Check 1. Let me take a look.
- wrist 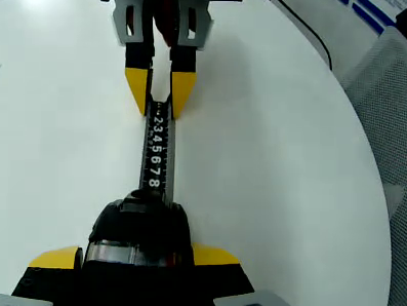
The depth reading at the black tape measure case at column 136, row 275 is 2.8 in.
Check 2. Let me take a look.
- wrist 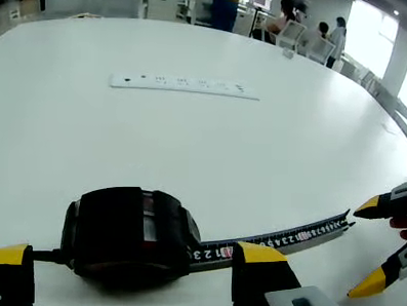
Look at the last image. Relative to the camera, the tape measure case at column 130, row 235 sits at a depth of 3.9 in.
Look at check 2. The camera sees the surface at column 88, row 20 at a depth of 24.9 in.
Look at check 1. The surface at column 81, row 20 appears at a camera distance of 12.1 in.
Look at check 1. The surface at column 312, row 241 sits 6.7 in from the camera.
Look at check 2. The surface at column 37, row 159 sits 7.6 in from the camera.
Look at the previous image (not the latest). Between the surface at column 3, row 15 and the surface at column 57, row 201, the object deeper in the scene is the surface at column 3, row 15.
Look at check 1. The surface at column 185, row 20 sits 6.3 in from the camera.
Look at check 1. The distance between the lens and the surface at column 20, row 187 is 5.8 in.
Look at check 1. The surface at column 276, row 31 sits 13.9 in from the camera.
